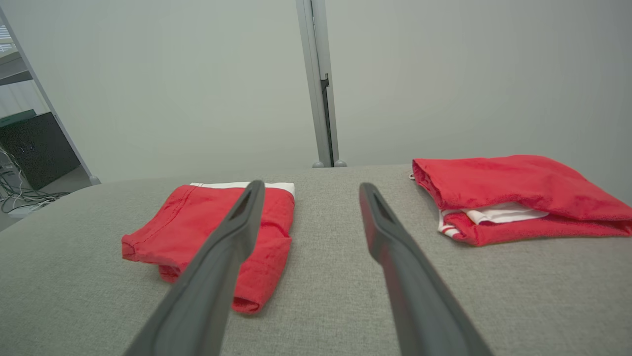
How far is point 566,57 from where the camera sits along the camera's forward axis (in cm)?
52.5

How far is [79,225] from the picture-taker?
386 mm

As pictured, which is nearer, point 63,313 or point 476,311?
point 476,311

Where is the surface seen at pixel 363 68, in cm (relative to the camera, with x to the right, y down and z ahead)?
(12.6, -27.3, 62.1)

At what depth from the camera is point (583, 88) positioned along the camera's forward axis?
1.788ft

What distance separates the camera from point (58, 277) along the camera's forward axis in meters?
0.282

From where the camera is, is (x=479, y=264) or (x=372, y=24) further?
(x=372, y=24)

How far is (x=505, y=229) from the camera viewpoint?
0.242m

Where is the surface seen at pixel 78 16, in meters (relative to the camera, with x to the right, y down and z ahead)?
(-0.703, -0.474, 0.682)

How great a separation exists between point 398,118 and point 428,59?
157mm

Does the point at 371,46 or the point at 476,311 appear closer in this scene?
the point at 476,311

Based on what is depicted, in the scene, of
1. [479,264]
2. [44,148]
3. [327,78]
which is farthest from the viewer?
[44,148]

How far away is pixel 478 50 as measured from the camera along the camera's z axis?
55.5 centimetres

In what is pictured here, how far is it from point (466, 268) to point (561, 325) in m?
0.073

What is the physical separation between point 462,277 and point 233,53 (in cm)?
70.9

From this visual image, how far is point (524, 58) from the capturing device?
0.545 m

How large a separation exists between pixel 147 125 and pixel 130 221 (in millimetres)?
589

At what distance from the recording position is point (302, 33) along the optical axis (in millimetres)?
607

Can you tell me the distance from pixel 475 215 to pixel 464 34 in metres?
0.501

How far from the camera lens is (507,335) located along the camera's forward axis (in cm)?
17.0

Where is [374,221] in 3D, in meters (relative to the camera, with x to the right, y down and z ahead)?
(0.021, 0.016, 0.085)

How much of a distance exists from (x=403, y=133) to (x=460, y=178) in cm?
41.3

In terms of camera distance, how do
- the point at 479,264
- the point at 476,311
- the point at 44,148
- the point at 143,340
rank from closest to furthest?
the point at 143,340
the point at 476,311
the point at 479,264
the point at 44,148
